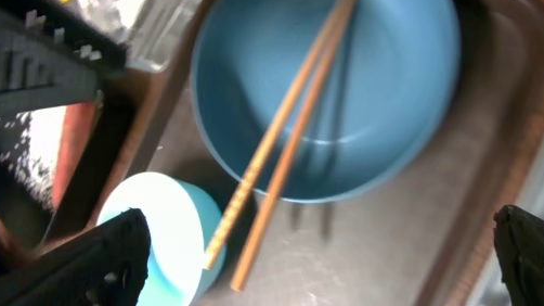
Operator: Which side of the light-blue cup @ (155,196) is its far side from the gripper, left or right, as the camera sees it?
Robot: Left
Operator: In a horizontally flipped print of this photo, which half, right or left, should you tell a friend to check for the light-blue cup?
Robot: Right
